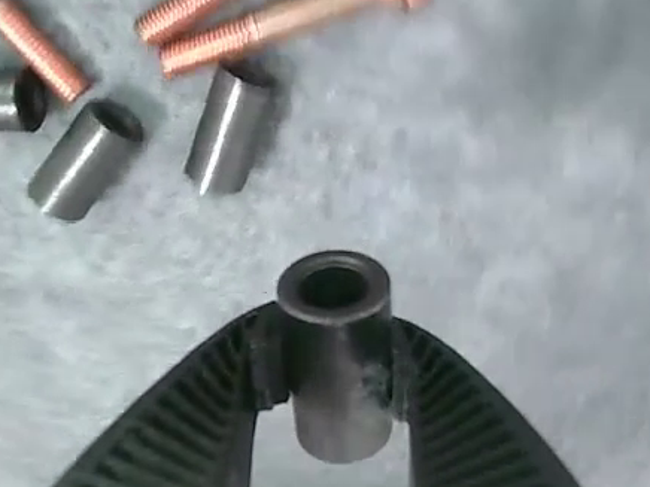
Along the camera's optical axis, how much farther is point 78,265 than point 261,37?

It's 49 mm deeper.

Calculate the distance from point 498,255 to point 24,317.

It comes to 160 mm.

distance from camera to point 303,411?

126 mm or so.

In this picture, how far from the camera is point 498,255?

It's roughly 212 mm from the lens.

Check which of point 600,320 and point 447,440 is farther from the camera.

Point 600,320 is farther.

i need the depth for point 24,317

Point 24,317 sits about 237 mm away.

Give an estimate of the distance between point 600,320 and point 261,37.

Estimated: 142 mm.

